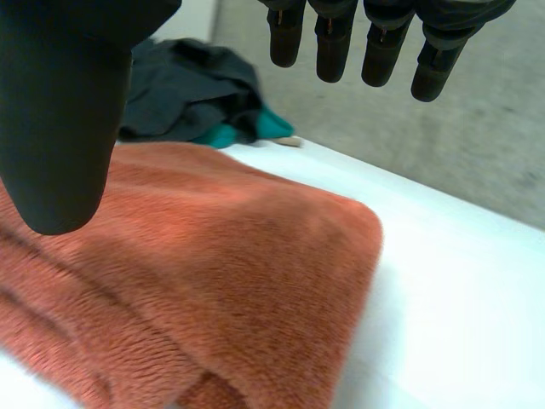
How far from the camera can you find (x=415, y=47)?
627 mm
